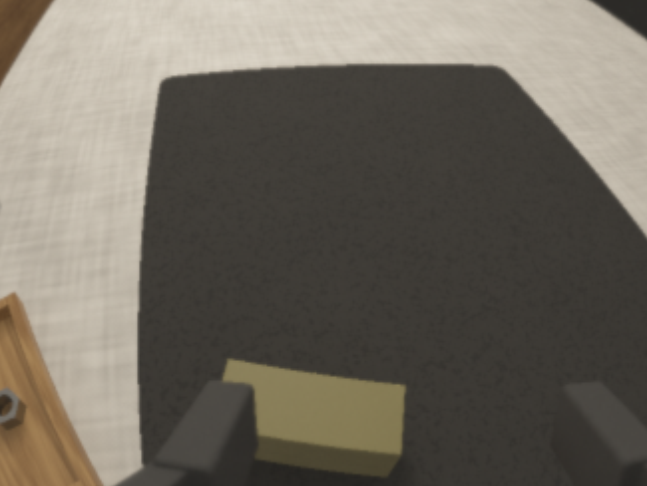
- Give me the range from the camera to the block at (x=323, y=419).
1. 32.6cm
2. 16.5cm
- 2
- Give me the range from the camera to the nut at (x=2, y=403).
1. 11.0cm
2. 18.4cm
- 2
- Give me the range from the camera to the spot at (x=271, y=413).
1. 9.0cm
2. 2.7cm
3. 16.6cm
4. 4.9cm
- 3
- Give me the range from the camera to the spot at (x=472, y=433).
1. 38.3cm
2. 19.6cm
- 2
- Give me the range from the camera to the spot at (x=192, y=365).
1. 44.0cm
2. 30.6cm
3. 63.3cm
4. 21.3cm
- 4
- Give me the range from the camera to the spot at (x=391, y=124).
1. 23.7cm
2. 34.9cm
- 2
